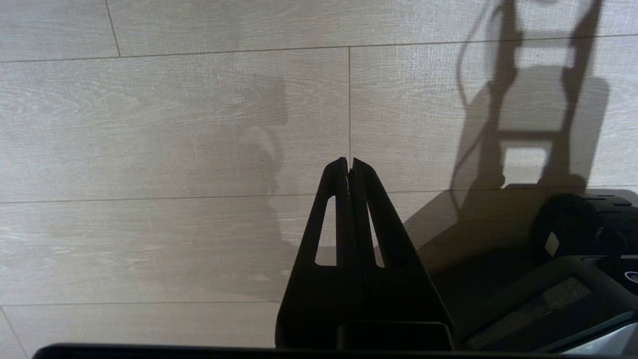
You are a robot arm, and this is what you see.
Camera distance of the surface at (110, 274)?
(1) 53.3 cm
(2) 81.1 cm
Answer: 1
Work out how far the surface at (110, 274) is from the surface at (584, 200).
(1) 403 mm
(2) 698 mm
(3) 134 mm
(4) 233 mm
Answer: 2
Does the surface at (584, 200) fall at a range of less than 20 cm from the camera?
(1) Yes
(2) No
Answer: 2
